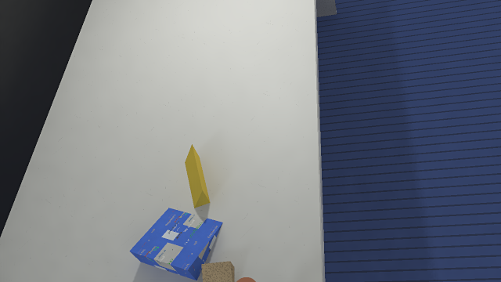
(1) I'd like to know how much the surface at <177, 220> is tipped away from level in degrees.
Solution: 23 degrees
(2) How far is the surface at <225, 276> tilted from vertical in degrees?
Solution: 65 degrees
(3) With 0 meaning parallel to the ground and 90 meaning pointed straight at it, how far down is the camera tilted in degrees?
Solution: 51 degrees
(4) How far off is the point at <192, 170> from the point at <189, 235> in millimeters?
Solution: 126 millimeters
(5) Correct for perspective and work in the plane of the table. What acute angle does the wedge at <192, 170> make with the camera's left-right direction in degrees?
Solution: 75 degrees
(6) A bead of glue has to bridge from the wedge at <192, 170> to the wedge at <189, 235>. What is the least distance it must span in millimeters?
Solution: 11 millimeters
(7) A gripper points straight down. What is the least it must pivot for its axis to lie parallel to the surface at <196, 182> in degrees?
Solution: 36 degrees
